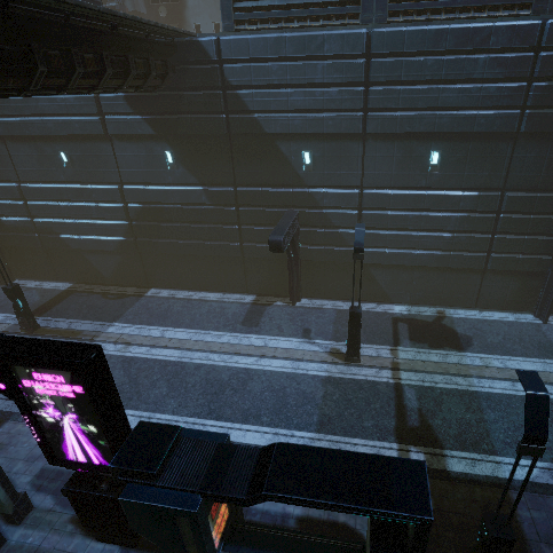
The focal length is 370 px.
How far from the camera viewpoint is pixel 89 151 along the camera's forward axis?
18.9 metres

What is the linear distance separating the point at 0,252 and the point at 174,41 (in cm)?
1630

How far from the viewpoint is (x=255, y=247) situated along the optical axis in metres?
19.0

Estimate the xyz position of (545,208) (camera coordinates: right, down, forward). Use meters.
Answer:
(11.46, -2.86, 14.85)

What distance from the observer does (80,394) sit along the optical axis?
7159 millimetres

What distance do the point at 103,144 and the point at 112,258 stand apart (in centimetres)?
623

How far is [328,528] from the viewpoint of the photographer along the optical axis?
9307 millimetres

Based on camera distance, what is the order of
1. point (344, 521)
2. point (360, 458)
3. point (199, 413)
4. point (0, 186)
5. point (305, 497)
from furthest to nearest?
point (0, 186), point (199, 413), point (344, 521), point (360, 458), point (305, 497)

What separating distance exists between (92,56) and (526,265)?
1850 cm

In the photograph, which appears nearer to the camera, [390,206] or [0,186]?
[390,206]

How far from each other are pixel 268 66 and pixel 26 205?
1536cm

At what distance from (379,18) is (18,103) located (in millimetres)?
16707

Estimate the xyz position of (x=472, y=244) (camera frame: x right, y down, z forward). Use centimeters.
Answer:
(902, -146, 1624)

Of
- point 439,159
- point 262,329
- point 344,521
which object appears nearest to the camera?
point 344,521

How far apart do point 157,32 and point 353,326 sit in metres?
13.9

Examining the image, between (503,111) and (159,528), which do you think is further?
(503,111)

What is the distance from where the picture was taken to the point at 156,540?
7504mm

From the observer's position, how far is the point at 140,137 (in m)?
18.0

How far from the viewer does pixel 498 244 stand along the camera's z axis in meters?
16.0

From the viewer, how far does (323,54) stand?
47.3 feet

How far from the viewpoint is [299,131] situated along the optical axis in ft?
52.2

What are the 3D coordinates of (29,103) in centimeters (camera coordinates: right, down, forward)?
(-1150, -807, 1832)

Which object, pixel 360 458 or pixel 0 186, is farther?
pixel 0 186
